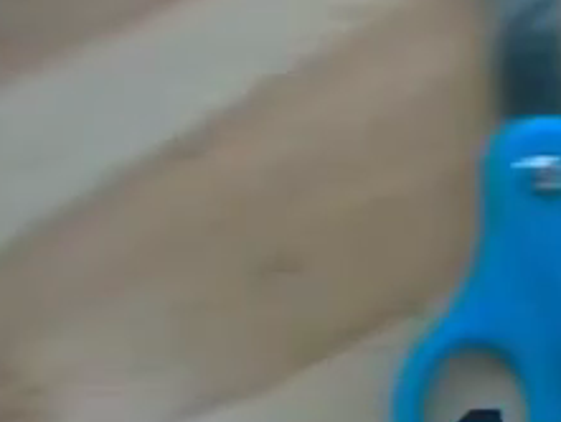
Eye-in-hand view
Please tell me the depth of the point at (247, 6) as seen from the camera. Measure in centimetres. 12.8 centimetres.
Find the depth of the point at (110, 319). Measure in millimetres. 142 millimetres.
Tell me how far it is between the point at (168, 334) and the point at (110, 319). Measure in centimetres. 1.0 centimetres.
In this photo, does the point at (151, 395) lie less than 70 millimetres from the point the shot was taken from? No.
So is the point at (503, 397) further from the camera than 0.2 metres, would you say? No.
